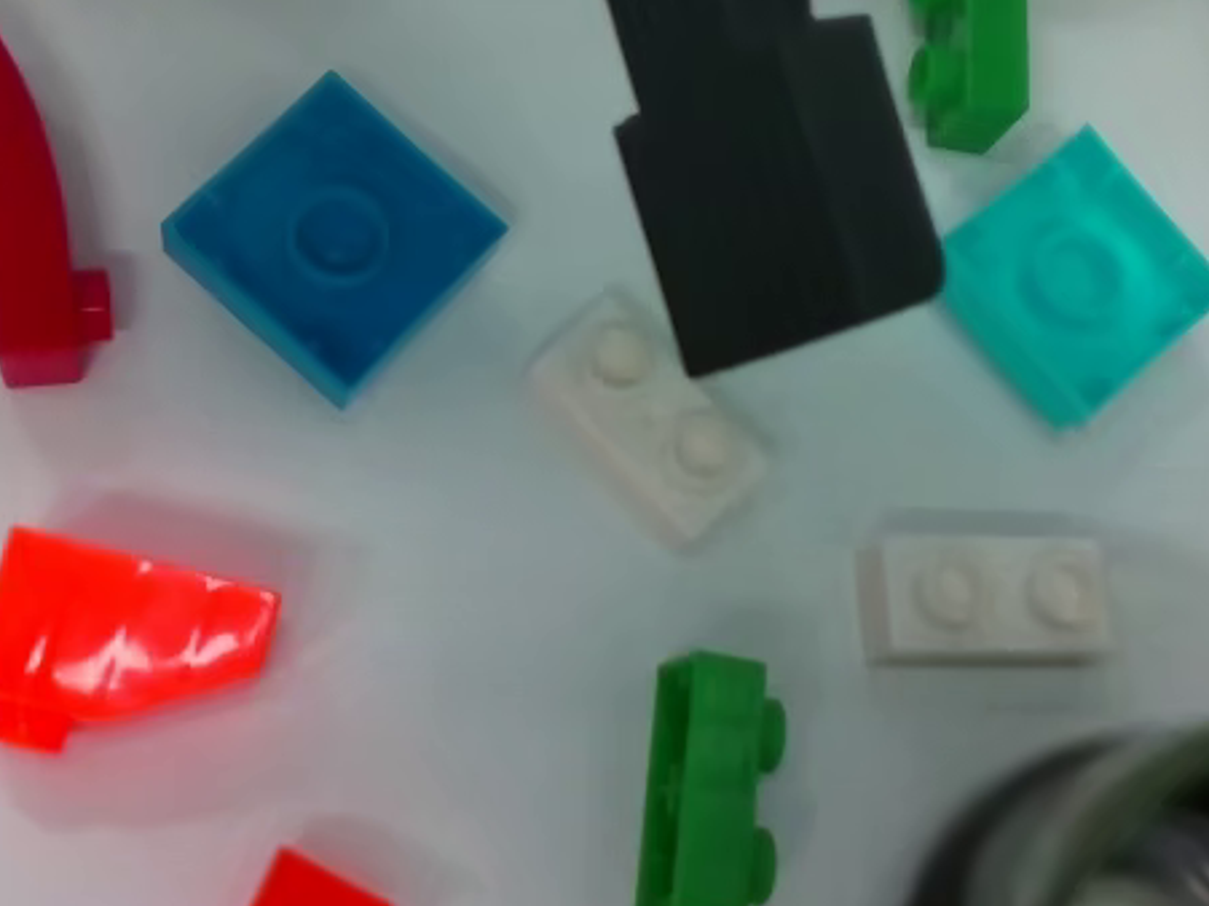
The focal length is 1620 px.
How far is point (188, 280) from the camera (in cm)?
21.5
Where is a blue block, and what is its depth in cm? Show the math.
Location: (331, 239)
Endpoints: (242, 153), (425, 319)
Size in pixels = √((425 - 242)² + (319 - 153)²) = 247 px
Actual size ≈ 3.1 cm
Depth = focal length · actual size / size in pixels = 1620 · 3.1 / 247 = 20.3 cm
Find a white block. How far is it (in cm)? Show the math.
Location: (609, 376)
Endpoints: (563, 331), (727, 508)
Size in pixels = √((727 - 563)² + (508 - 331)²) = 241 px
Actual size ≈ 3.3 cm
Depth = focal length · actual size / size in pixels = 1620 · 3.3 / 241 = 22.2 cm
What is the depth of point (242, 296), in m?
0.203
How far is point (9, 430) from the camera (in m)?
0.205
